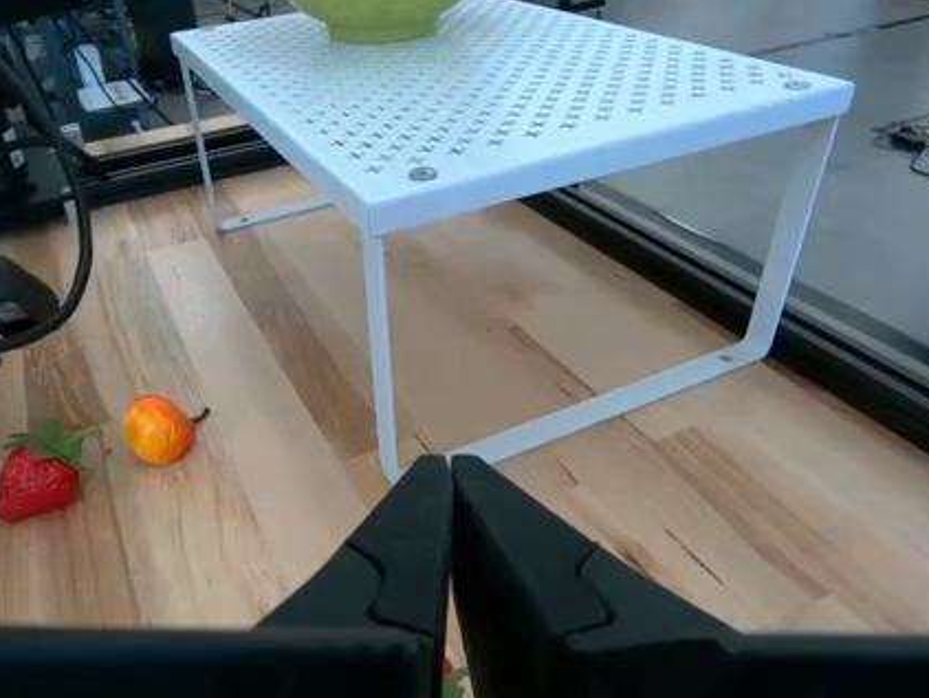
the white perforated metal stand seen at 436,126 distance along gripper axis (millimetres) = 197
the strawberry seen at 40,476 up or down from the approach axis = down
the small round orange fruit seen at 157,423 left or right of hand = left
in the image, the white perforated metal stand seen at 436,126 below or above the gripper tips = above
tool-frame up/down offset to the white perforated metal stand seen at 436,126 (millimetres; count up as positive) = 43
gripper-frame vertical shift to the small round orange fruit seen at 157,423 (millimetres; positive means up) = -86
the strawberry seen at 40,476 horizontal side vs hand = left
